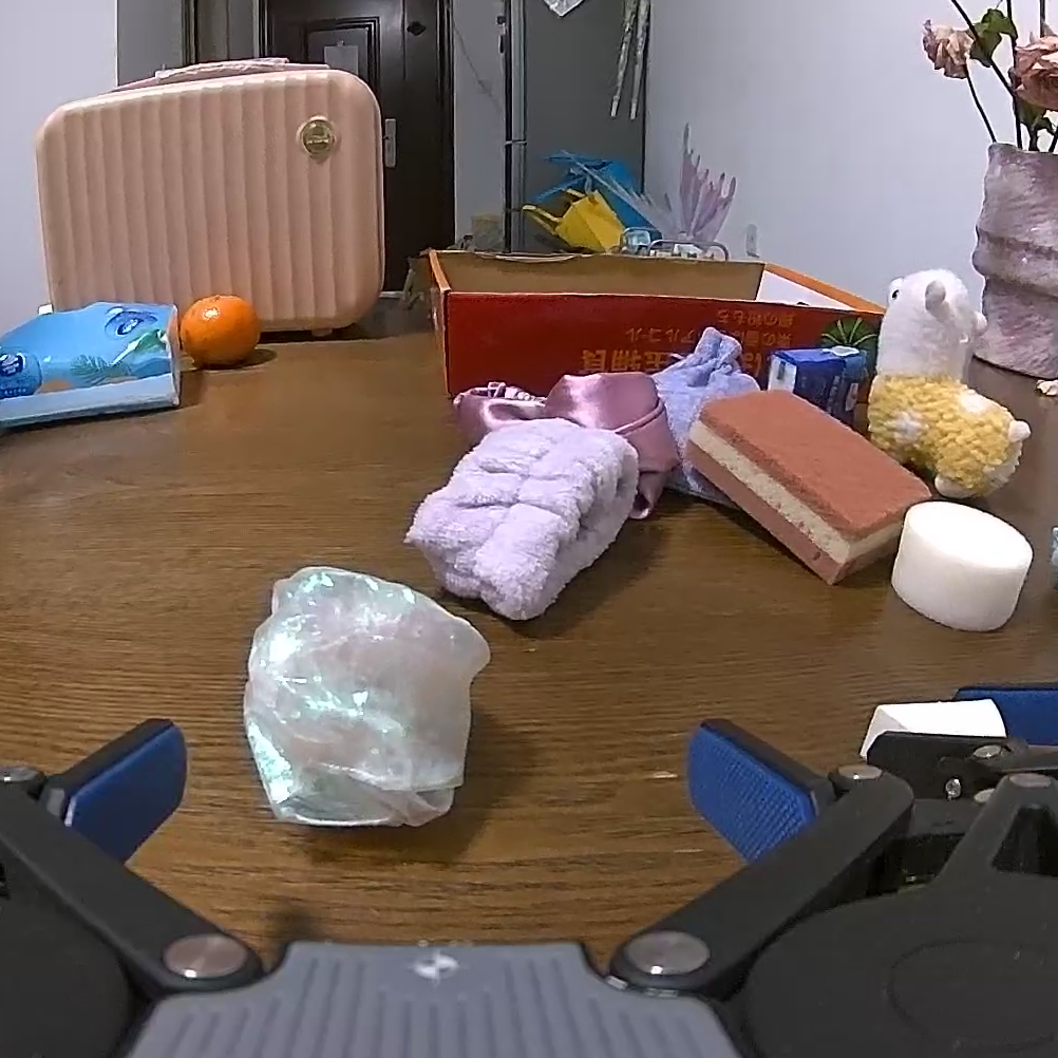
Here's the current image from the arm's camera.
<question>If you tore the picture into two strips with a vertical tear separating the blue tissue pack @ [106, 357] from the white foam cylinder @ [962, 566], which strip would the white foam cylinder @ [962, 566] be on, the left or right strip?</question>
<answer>Right</answer>
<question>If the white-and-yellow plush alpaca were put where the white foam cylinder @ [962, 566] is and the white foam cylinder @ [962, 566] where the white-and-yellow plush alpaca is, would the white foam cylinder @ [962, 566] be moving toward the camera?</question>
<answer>No</answer>
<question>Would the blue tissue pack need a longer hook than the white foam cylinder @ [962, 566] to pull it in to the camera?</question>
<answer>Yes</answer>
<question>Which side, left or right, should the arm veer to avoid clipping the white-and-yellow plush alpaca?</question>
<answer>Left</answer>
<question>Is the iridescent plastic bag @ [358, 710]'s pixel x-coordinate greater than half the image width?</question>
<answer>No</answer>
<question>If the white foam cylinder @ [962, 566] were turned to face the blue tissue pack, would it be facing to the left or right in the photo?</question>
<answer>Left</answer>
